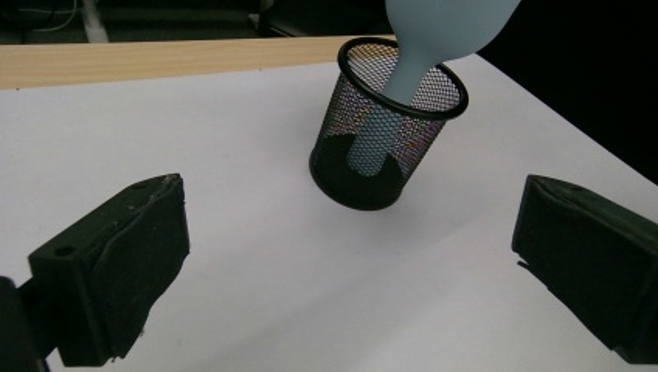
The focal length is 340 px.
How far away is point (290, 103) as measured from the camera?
13.02 inches

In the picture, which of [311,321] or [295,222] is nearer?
[311,321]

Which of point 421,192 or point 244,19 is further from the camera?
point 244,19

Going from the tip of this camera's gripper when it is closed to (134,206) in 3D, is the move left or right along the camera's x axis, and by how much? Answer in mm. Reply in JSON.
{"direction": "left", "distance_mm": 51}

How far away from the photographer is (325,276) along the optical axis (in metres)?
0.219

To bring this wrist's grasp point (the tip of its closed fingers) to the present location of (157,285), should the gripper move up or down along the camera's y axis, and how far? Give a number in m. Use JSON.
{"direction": "down", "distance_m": 0.021}

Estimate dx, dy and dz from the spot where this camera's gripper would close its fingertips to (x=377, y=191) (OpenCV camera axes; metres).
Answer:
(0.027, 0.002, 0.140)

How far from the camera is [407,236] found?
10.23 inches

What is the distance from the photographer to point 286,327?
7.52 inches

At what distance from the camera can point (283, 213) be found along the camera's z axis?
0.243m

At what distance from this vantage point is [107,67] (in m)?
0.324

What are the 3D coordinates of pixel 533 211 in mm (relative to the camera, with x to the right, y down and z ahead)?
(51, 6, 84)

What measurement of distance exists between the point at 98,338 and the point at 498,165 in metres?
0.378

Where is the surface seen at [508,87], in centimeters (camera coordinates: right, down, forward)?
(27.2, -15.0, 50.8)

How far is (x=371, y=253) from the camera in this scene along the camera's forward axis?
241mm

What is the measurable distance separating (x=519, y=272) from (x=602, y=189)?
8.44 inches

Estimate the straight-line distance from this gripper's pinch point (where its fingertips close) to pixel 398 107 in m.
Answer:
0.096

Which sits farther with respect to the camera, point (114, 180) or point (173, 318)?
point (114, 180)

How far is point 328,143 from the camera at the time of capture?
24.3 cm

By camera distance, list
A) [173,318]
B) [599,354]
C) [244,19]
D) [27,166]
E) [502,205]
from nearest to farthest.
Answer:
[173,318] < [27,166] < [599,354] < [502,205] < [244,19]

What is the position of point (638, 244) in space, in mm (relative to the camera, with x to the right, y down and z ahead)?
(56, 11, 61)

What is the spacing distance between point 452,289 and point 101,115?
292 millimetres

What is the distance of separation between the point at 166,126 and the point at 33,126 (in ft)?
0.278

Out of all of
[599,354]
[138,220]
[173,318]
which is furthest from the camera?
[599,354]

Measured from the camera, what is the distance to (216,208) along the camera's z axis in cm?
23.0

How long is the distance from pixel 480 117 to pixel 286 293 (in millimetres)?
339

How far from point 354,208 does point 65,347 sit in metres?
0.214
